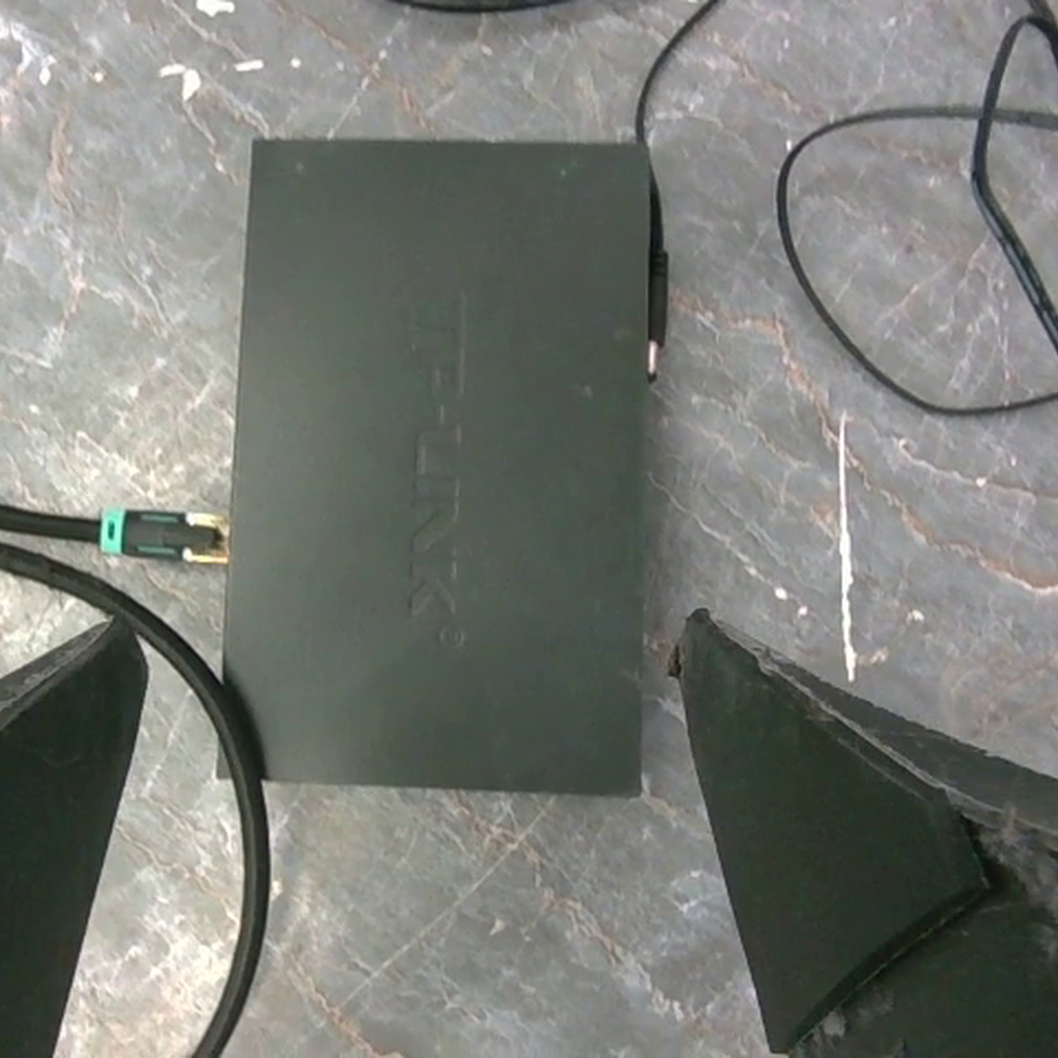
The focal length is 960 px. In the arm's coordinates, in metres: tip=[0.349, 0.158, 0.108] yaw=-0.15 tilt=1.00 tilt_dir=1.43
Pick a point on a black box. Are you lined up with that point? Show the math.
Black box: pixel (433, 640)
Where the gripper would land, going straight down: (418, 640)
Error right in the image: about 0.004 m
Error up in the image: about 0.000 m
Image right, in the arm's axes = (cos(yaw), sin(yaw)) = (cos(-0.15), sin(-0.15)) = (0.989, -0.149)
Image up, in the arm's axes = (-sin(yaw), cos(yaw)) = (0.149, 0.989)
Move = error right * image right + error up * image up = 0.004 * (0.989, -0.149) + 0.000 * (0.149, 0.989) = (0.004, -0.001) m
New position = tip + move = (0.349, 0.158) + (0.004, -0.001) = (0.353, 0.157) m
Distance to move = sqrt(0.004^2 + (-0.001)^2) = 0.004 m
Lined up (within 0.02 m)? 0.004 < 0.02, so yes
